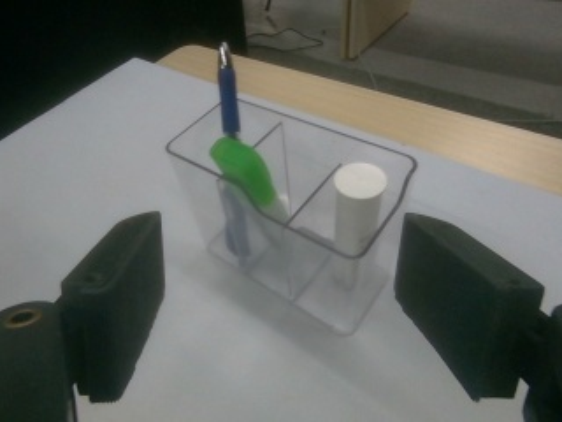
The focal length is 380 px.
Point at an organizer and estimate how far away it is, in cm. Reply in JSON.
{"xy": [278, 248], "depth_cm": 21.5}
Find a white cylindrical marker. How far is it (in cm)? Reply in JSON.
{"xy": [360, 180], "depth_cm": 20.0}
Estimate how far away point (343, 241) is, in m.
0.205
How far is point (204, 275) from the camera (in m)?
0.286
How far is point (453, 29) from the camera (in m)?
1.854
